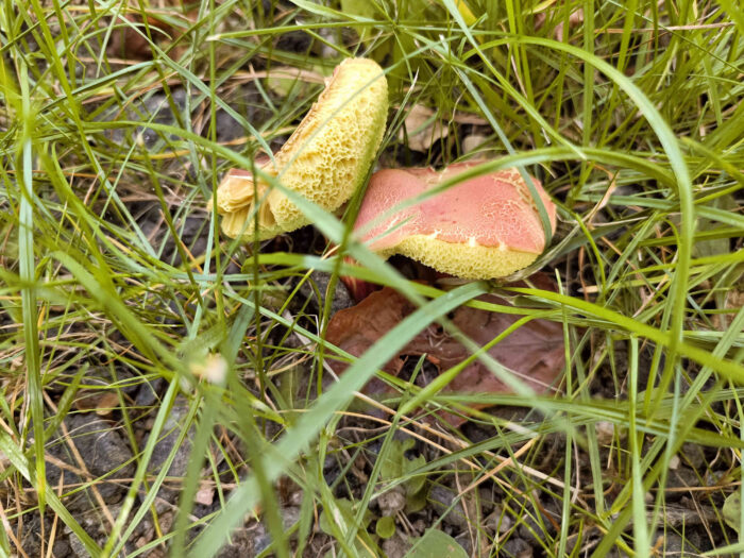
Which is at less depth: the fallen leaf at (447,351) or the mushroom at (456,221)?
The mushroom, I think.
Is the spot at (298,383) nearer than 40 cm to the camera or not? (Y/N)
Y
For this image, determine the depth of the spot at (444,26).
Depth: 20.3 cm.
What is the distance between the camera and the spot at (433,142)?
The depth is 22.0 cm.
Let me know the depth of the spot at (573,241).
The depth is 20.1 cm.
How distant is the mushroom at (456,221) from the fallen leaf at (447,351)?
Around 4.5 cm.
